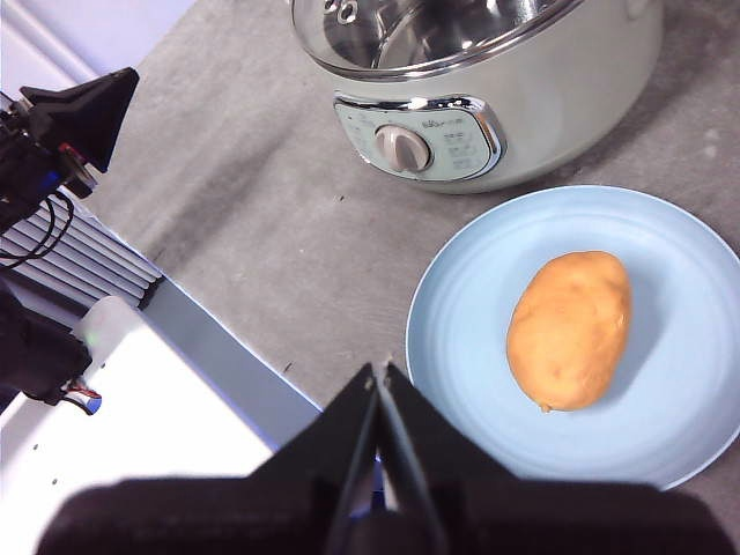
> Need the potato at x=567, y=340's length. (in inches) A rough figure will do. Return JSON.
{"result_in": 3}
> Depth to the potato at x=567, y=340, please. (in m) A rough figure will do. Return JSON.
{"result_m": 0.27}
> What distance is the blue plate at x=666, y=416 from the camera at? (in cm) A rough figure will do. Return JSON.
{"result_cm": 29}
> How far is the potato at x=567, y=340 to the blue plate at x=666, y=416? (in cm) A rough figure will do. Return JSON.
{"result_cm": 7}
